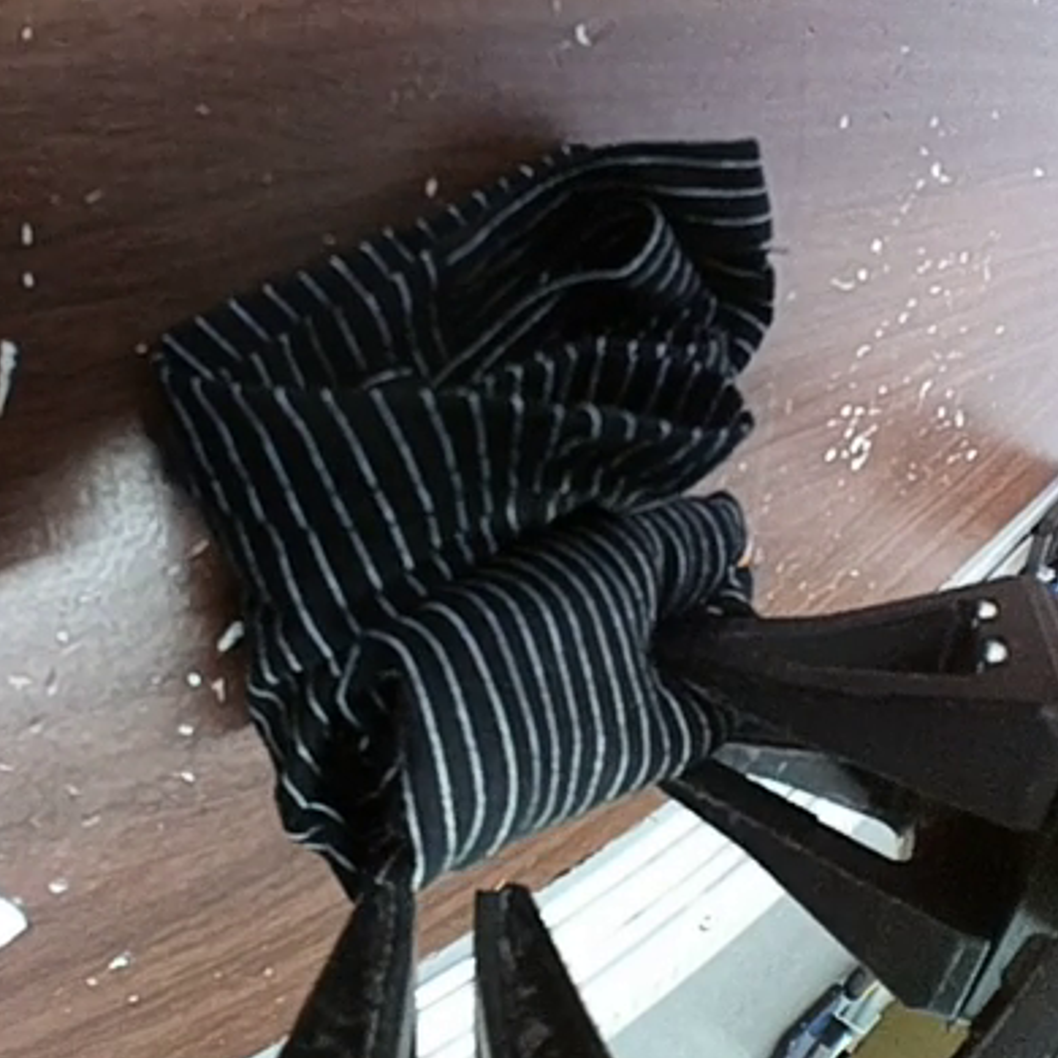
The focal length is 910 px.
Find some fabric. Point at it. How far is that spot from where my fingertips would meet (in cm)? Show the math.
Where the fingertips would meet: pixel (452, 919), depth ≈ 9.3 cm
Fabric: pixel (451, 427), depth ≈ 12.6 cm
Forward = object depth − fingertip depth = 12.6 − 9.3 = 3.3 cm
Right of the fingertips ≈ 0.0 cm
Down from the fingertips ≈ -5.6 cm
Straight-line distance = √(forward² + right² + down²) = √(3.3² + 0.0² + (-5.6)²) = 6.5 cm
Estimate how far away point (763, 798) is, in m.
0.145
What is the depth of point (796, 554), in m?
0.255
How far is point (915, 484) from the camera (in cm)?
29.9
